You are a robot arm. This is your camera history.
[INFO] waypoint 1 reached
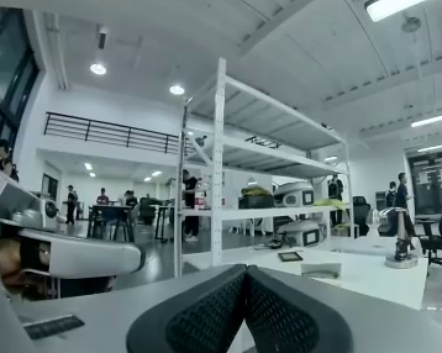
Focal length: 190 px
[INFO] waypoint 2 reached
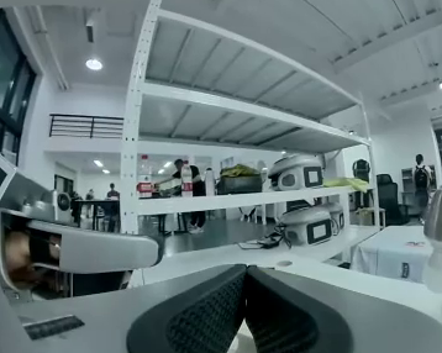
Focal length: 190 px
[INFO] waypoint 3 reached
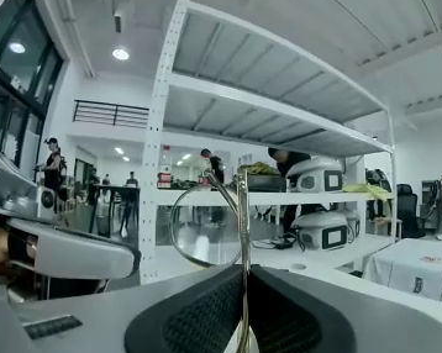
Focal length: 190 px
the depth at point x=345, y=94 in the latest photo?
Roughly 1.24 meters

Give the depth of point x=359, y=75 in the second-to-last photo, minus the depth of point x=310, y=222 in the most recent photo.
1.28 meters

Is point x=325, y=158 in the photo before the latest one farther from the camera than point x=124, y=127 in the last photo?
No

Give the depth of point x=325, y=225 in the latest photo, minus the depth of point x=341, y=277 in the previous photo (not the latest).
0.63 meters

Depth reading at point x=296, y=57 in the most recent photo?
Roughly 0.94 meters

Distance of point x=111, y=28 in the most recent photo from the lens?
Roughly 3.55 meters

